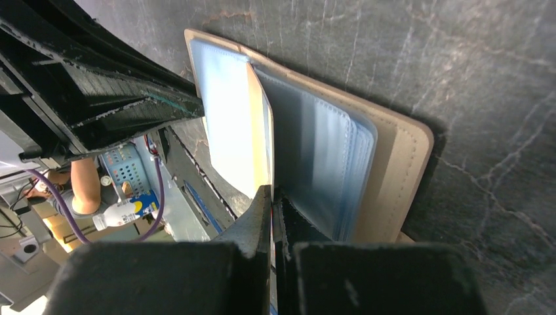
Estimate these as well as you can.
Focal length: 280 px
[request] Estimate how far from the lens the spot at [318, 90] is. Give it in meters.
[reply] 0.103
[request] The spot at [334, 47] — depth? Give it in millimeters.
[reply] 94
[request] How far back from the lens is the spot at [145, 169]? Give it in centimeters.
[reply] 79.7
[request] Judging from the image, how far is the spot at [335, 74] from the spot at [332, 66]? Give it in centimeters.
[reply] 0.3
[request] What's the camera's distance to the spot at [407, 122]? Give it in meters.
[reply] 0.079
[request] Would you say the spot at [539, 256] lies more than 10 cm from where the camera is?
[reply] No.
